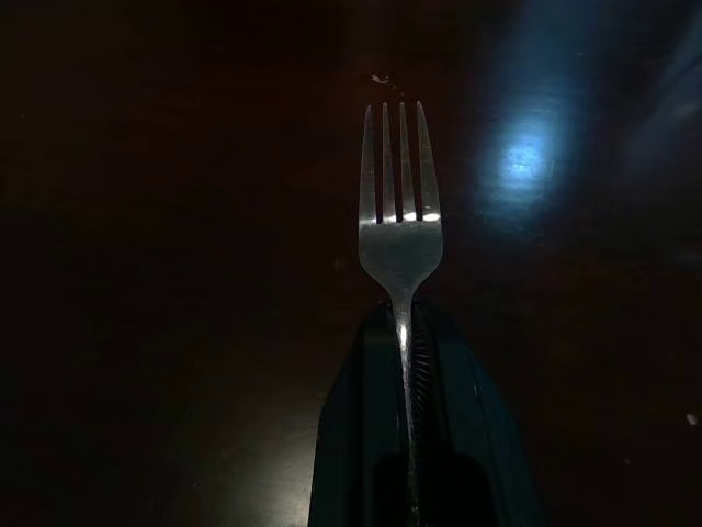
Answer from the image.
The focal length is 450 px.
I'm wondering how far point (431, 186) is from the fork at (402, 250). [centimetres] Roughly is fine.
3
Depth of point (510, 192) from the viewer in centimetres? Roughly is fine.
23
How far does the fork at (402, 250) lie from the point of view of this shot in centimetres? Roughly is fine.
11
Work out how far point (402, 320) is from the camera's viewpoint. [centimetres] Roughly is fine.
10
